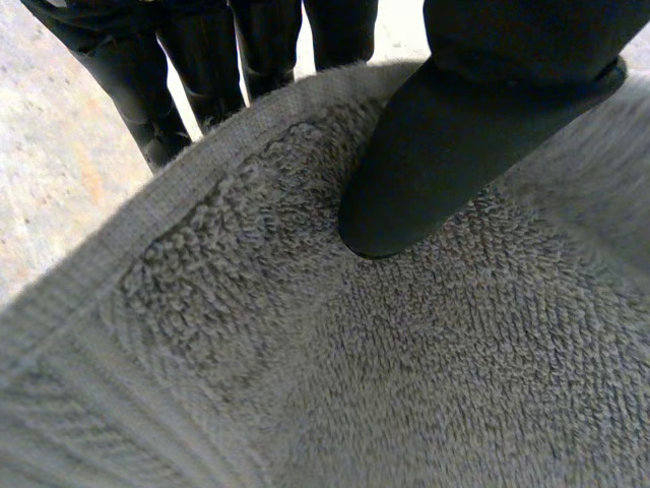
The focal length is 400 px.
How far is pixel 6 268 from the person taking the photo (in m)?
0.61

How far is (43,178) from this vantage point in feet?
2.11

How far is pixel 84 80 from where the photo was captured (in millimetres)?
682

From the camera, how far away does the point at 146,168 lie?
2.243 ft

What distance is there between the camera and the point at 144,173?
68.2 cm

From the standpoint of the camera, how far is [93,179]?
25.96 inches

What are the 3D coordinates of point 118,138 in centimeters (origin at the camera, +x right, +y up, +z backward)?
(-35.5, 18.6, -67.8)

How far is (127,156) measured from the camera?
26.64 inches

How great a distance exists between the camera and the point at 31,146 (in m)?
0.65

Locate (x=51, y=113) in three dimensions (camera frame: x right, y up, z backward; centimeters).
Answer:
(-46.0, 22.5, -66.1)

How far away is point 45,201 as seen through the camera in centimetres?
63.9

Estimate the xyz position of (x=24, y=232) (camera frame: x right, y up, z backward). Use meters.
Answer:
(-0.477, 0.024, -0.625)
